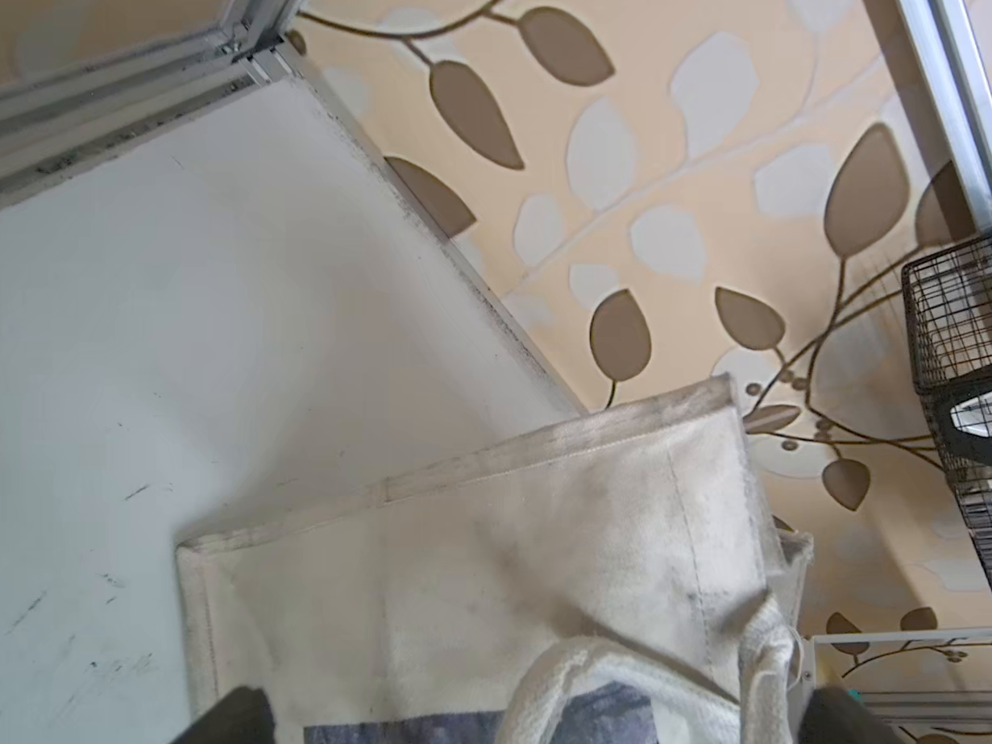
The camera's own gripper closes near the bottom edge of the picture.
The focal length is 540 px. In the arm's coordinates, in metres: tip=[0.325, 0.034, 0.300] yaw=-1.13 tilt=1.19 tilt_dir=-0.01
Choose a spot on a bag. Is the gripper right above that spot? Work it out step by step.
Bag: at (524, 546)
Spot straight below the gripper: (94, 741)
Error right in the picture ≈ 0.073 m
Error up in the picture ≈ 0.061 m
Picture right, in the arm's axes = (cos(yaw), sin(yaw)) = (cos(-1.13), sin(-1.13)) = (0.427, -0.904)
Picture up, in the arm's axes = (-sin(yaw), cos(yaw)) = (0.904, 0.427)
Move = error right × picture right + error up × picture up = 0.073 × (0.427, -0.904) + 0.061 × (0.904, 0.427) = (0.086, -0.040) m
New position = tip + move = (0.325, 0.034) + (0.086, -0.040) = (0.411, -0.006) m
Distance to move = √(0.086² + (-0.040)²) = 0.095 m
Lined up (within 0.02 m)? 0.095 ≥ 0.02, so no
